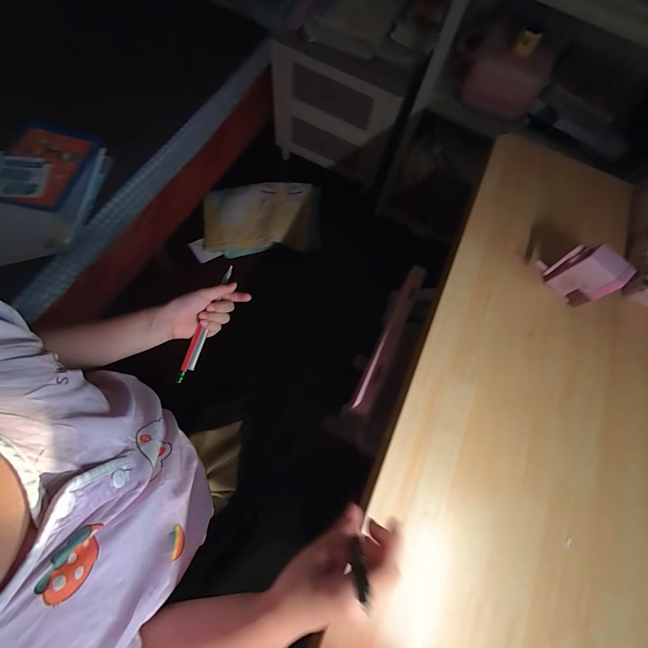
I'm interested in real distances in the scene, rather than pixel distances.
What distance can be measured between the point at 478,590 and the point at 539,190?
0.612 meters

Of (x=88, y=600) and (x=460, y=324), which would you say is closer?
(x=88, y=600)

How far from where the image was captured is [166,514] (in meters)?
0.279

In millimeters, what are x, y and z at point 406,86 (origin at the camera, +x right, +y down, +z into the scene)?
(298, -862, 1083)

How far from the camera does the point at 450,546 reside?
1.124ft

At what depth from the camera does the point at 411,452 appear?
1.211ft

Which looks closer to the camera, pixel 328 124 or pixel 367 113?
pixel 367 113

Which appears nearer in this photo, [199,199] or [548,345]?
[548,345]

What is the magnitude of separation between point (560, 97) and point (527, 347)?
91.7cm

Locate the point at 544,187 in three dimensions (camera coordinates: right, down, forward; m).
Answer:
(0.399, -0.248, 0.540)

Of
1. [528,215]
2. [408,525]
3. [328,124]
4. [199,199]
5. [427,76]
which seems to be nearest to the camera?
[408,525]

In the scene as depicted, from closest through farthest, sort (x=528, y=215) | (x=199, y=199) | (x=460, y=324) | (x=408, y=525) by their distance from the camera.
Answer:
(x=408, y=525) → (x=460, y=324) → (x=528, y=215) → (x=199, y=199)

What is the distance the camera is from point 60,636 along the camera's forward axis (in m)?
0.152

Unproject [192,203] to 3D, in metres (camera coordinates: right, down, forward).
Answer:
(-0.495, -0.455, 1.121)

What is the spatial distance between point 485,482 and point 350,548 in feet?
0.760

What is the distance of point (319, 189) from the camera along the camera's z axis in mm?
1508

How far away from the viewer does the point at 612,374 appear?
0.447 meters

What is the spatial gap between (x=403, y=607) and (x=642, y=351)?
0.508 meters

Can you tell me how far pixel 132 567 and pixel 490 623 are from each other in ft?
1.204

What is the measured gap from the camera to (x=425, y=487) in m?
0.360

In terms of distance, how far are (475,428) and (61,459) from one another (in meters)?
0.417

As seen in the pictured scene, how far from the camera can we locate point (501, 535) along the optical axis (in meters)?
0.351

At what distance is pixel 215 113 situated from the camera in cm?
92.8
